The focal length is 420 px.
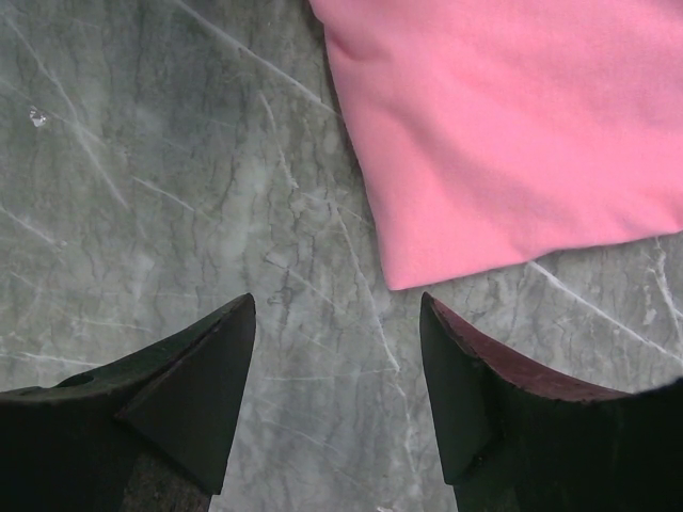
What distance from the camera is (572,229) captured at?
0.652 ft

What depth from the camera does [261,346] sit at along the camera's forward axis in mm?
211

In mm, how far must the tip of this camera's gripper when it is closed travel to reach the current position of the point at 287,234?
65

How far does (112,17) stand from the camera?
0.184 m

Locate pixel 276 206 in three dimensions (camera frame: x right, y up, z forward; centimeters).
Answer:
(-3.5, 2.3, 20.0)

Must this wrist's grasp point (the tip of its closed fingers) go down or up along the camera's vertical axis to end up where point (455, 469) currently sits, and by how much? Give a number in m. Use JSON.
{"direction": "down", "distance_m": 0.032}

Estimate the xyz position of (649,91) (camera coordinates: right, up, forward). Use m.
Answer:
(0.141, 0.077, 0.196)

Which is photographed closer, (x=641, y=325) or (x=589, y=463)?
(x=589, y=463)

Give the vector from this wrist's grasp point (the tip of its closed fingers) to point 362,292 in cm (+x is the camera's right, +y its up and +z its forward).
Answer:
(1.1, -0.1, 5.9)

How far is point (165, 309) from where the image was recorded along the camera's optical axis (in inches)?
8.13

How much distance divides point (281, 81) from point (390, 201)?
2.91 inches

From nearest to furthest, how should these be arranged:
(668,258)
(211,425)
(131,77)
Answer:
(211,425), (131,77), (668,258)

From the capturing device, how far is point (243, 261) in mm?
204

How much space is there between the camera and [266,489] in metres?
0.225

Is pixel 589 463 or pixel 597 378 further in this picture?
pixel 597 378

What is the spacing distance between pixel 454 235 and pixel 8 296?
0.218 meters

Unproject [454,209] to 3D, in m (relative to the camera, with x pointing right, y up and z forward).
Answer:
(0.050, 0.021, 0.200)

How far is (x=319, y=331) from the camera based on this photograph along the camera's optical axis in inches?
8.32

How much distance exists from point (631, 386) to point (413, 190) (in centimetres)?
16.0

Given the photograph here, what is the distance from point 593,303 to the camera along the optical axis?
214 millimetres

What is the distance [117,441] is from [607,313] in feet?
0.745

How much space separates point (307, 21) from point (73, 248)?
0.153 m

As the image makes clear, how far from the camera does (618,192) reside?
0.658 ft

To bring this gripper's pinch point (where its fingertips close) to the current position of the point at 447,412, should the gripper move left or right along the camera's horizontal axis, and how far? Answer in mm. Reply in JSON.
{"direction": "right", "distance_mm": 30}

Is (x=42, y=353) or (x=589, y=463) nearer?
(x=589, y=463)

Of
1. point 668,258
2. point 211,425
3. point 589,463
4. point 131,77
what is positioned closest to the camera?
point 589,463

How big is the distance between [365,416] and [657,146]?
196 millimetres
